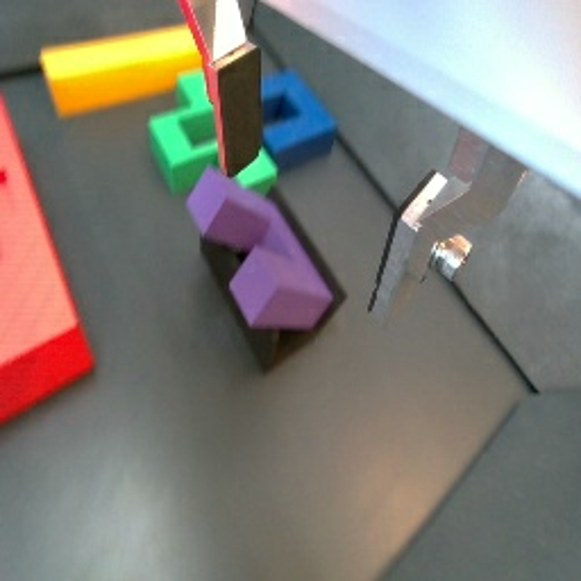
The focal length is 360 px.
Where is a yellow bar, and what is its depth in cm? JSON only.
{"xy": [82, 78], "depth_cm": 39.6}
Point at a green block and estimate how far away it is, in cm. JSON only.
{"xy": [182, 141], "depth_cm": 38.0}
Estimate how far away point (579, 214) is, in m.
0.353
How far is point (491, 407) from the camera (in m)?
0.342
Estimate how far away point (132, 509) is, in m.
0.248
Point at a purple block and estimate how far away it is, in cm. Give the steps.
Position in the image: (228, 214)
Opposite edges: (194, 192), (261, 235)
Apparent size = √((261 - 194)² + (235 - 192)²) = 80 px
Actual size ≈ 6.6 cm
Depth = focal length × actual size / apparent size = 360 × 6.6 / 80 = 29.7 cm
